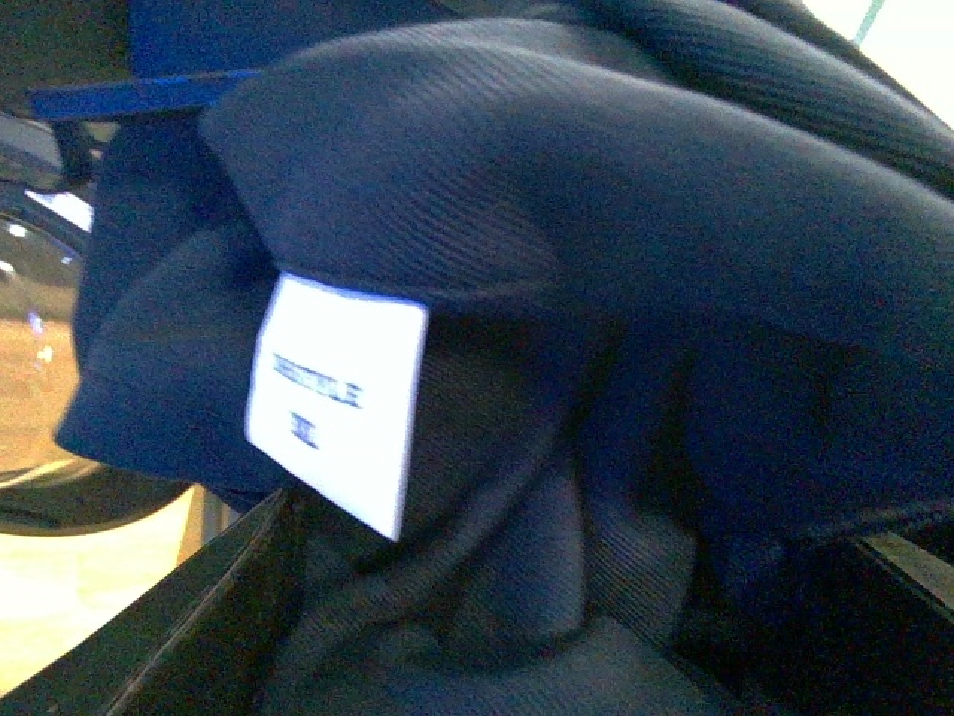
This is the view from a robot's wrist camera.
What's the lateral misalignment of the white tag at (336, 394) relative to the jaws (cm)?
2.5cm left

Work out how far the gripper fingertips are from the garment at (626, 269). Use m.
0.052m

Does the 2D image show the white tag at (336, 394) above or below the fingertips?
above

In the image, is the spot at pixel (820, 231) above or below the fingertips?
above

